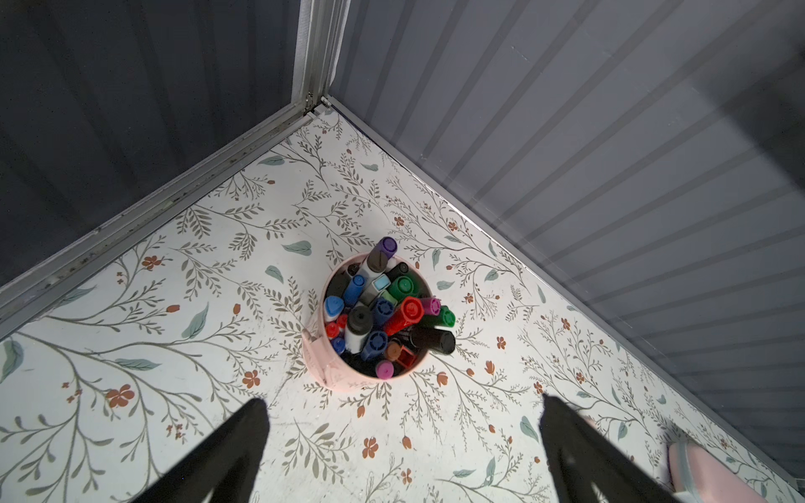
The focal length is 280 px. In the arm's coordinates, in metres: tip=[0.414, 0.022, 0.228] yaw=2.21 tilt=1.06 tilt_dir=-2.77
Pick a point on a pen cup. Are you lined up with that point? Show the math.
Pen cup: at (350, 378)
Going straight down, the gripper lands at: (304, 422)
Offset right in the picture ≈ 0.014 m
Offset up in the picture ≈ 0.026 m
Picture right, in the arm's axes = (cos(yaw), sin(yaw)) = (cos(2.21), sin(2.21)) = (-0.597, 0.803)
Picture up, in the arm's axes = (-sin(yaw), cos(yaw)) = (-0.803, -0.597)
Move = offset right × picture right + offset up × picture up = 0.014 × (-0.597, 0.803) + 0.026 × (-0.803, -0.597) = (-0.029, -0.004) m
Goal = tip + move = (0.414, 0.022) + (-0.029, -0.004) = (0.385, 0.018) m
Distance to move = √((-0.029)² + (-0.004)²) = 0.029 m
Lined up (within 0.02 m)? 0.029 ≥ 0.02, so no
